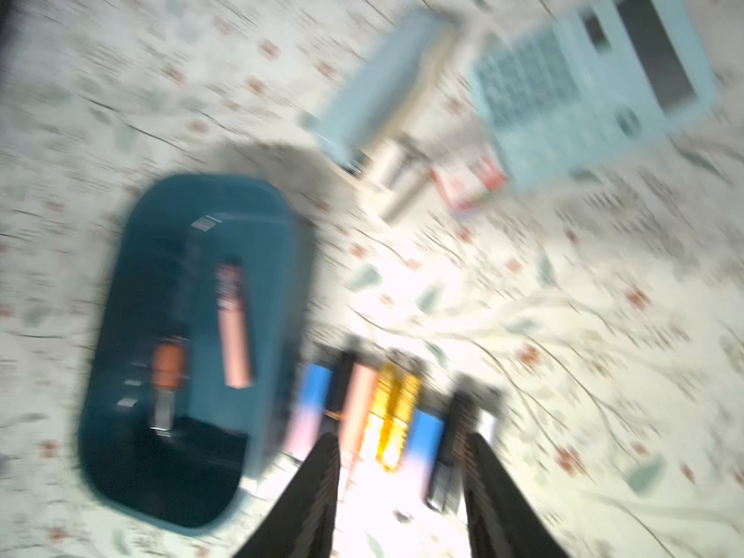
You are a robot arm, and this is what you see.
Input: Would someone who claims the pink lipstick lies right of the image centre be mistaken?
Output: yes
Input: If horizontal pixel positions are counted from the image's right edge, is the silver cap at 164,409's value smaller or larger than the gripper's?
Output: larger
